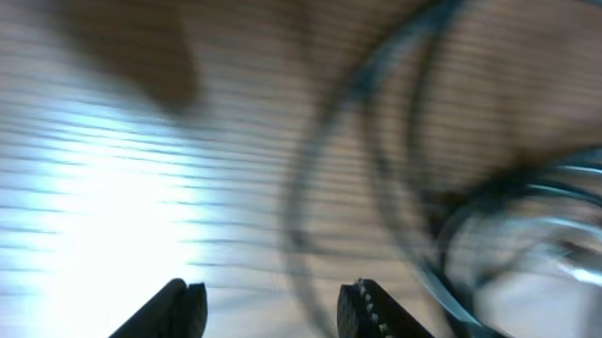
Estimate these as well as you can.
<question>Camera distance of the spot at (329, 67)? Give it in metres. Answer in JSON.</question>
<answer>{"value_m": 0.13}</answer>
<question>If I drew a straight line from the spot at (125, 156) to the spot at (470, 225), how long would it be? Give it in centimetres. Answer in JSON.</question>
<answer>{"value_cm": 16}</answer>
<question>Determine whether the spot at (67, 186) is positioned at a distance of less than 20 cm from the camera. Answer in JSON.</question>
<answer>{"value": true}</answer>
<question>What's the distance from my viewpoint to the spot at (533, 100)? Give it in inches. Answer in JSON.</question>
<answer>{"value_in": 7}</answer>
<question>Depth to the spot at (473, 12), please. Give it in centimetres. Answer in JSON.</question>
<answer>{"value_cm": 14}</answer>
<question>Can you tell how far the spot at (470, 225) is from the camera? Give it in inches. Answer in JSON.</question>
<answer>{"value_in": 8}</answer>
